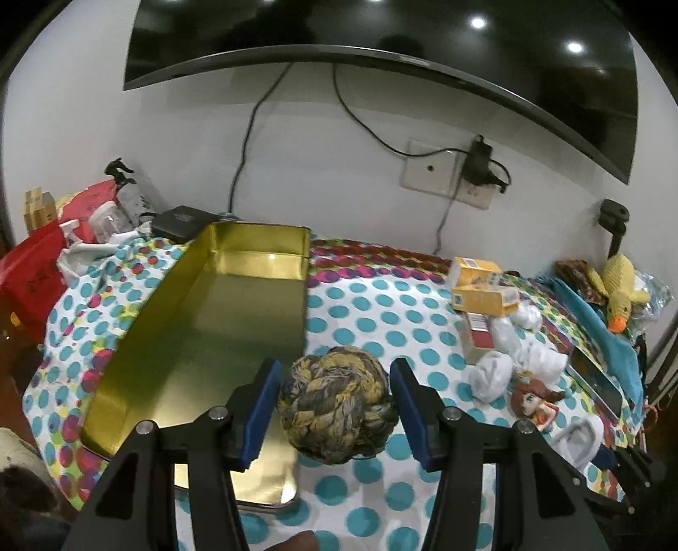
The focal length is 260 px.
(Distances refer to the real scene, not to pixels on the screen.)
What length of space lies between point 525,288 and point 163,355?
0.603 meters

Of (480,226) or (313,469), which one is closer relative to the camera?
(313,469)

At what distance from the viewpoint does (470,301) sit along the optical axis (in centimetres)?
30.9

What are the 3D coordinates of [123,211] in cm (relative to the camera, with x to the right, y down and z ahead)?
(-43.3, -16.7, 38.4)

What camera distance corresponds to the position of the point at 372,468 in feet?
0.547

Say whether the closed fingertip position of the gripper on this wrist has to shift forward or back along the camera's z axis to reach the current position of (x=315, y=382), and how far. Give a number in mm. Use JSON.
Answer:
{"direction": "back", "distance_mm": 32}

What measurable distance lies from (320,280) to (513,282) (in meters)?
0.390

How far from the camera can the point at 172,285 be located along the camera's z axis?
25.1 cm

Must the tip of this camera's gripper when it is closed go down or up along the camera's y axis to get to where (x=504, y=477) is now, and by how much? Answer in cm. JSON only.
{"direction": "down", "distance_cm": 1.9}

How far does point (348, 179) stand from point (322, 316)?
251 mm

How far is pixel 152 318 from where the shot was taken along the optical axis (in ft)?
0.689

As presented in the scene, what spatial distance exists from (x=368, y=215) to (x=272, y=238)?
180mm

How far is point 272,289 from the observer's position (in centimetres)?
32.4

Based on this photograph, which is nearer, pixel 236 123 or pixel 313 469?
pixel 313 469

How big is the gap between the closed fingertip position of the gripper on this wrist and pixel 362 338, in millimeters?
154

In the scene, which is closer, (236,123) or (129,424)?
(129,424)

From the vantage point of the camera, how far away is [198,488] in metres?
0.042

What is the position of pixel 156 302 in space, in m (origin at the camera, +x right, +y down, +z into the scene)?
(-0.178, 0.010, 0.218)

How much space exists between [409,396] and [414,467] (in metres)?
0.139

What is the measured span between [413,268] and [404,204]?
4.55 inches

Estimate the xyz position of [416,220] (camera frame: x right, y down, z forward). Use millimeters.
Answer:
(148, -131, 441)

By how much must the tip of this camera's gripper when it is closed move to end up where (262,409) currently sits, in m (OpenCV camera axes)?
(-0.025, 0.005, -0.049)

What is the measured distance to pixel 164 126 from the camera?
363 mm

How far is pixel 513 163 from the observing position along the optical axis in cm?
34.3

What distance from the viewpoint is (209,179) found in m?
0.433

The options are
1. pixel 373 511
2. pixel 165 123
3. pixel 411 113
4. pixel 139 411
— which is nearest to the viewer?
pixel 373 511

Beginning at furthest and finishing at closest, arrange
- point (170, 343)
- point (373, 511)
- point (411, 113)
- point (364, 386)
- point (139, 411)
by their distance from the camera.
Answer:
point (411, 113) > point (170, 343) > point (139, 411) > point (373, 511) > point (364, 386)
